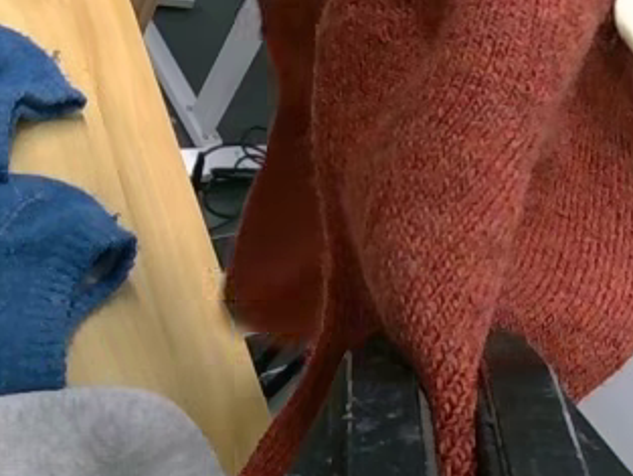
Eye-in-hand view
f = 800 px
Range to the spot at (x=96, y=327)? Approximately 28.9 centimeters
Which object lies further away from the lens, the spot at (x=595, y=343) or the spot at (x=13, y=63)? The spot at (x=13, y=63)
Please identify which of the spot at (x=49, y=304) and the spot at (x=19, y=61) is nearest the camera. The spot at (x=49, y=304)
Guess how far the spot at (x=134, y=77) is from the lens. Approximately 38.7 centimeters
